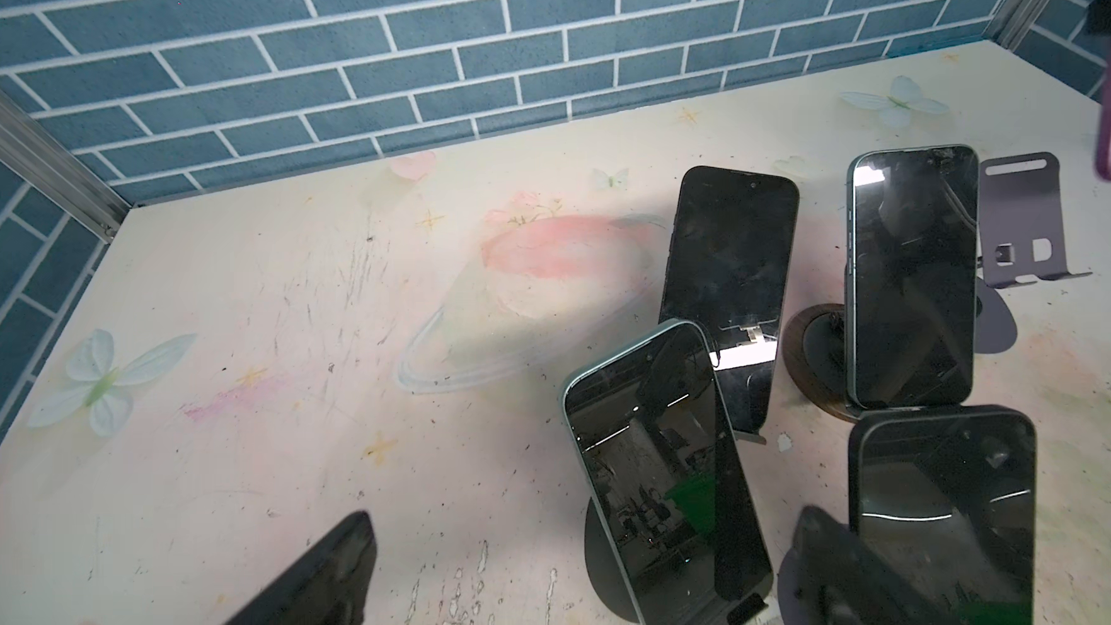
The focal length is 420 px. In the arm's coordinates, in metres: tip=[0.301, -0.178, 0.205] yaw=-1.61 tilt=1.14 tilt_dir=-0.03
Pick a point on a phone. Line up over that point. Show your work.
Phone: at (644, 413)
Spot straight below the gripper: (584, 603)
Gap right in the picture ≈ 0.028 m
Gap up in the picture ≈ 0.054 m
Picture right, in the arm's axes = (cos(yaw), sin(yaw)) = (cos(-1.61), sin(-1.61)) = (-0.039, -0.999)
Picture up, in the arm's axes = (-sin(yaw), cos(yaw)) = (0.999, -0.039)
Move = gap right × picture right + gap up × picture up = 0.028 × (-0.039, -0.999) + 0.054 × (0.999, -0.039) = (0.053, -0.030) m
New position = tip + move = (0.301, -0.178) + (0.053, -0.030) = (0.354, -0.208) m
Distance to move = √(0.053² + (-0.030)²) = 0.061 m
Lined up before the move (within 0.02 m)? 0.061 ≥ 0.02, so no
